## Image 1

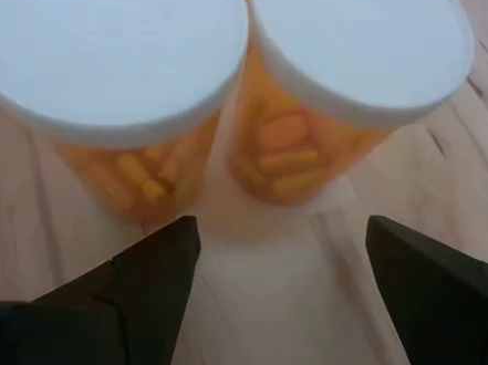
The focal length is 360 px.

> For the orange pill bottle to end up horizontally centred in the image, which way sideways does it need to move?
Left.
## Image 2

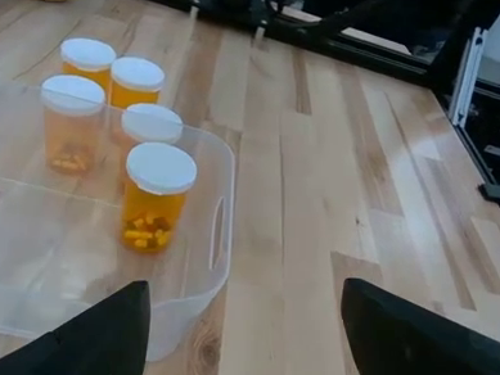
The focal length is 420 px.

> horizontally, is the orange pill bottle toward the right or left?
Left.
